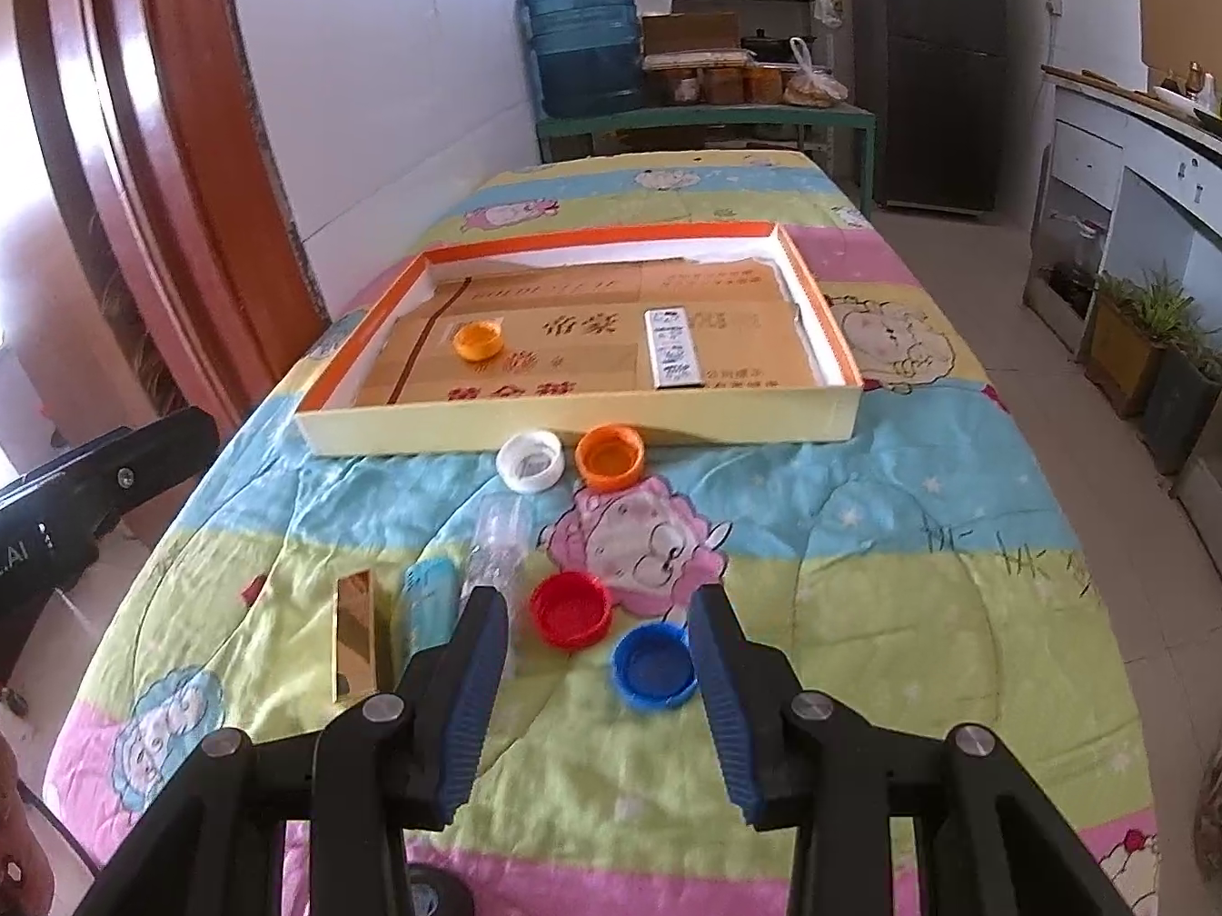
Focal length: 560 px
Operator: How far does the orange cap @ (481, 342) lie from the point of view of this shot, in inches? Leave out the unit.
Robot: 14.0
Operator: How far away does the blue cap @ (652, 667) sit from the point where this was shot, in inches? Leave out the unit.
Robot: 7.3
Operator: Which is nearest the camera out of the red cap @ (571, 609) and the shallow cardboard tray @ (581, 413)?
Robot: red cap
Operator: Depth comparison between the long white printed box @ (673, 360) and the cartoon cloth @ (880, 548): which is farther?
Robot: long white printed box
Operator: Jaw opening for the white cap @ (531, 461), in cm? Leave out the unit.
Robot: 3.4
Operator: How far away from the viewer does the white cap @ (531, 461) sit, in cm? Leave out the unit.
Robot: 27.0
